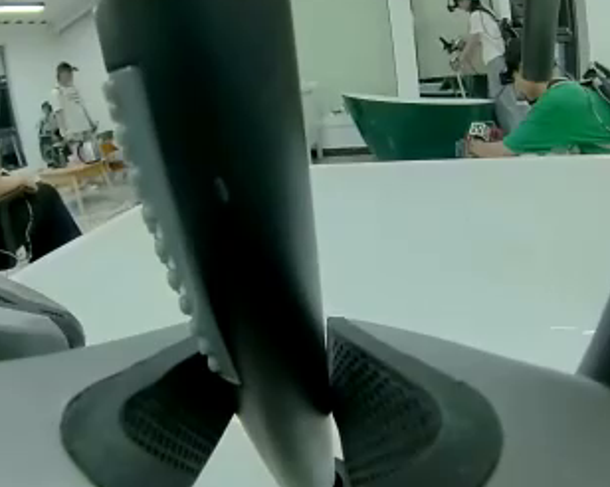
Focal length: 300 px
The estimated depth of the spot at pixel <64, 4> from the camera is 9.7 feet.
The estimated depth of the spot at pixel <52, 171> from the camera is 7.9 feet.
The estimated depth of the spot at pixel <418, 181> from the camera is 2.2 feet.
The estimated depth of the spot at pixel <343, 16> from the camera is 8.4 feet.
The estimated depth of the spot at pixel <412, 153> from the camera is 7.9 feet.
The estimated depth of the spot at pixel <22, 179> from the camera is 3.3 feet.
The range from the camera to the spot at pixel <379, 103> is 7.2 feet.
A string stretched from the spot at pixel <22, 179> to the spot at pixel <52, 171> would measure 6.5 feet.
